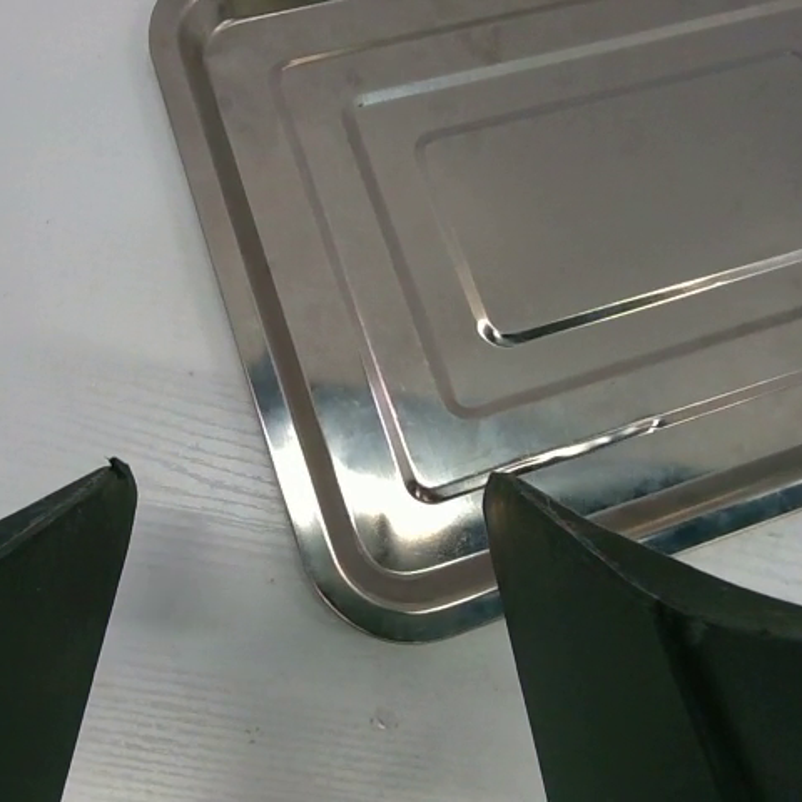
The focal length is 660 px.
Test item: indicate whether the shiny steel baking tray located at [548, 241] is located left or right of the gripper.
Right

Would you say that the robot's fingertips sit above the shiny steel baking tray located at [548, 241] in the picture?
No

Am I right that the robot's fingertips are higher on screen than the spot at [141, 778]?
Yes

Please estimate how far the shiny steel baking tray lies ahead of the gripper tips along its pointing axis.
0.123 m

